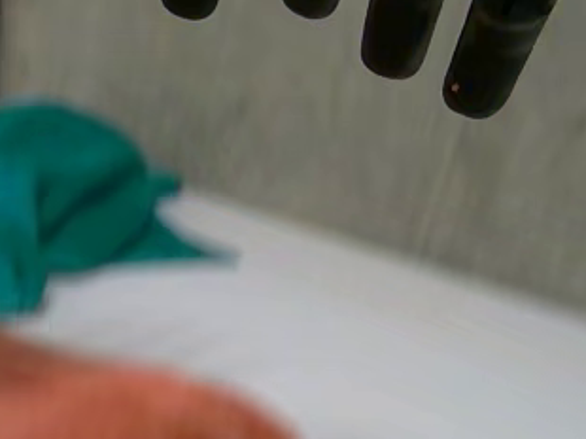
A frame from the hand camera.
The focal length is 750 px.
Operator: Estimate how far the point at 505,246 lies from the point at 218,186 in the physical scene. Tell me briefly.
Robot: Close to 29.4 cm.
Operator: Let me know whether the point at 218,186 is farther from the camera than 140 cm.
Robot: no
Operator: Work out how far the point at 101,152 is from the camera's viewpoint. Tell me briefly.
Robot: Maybe 60.5 cm.
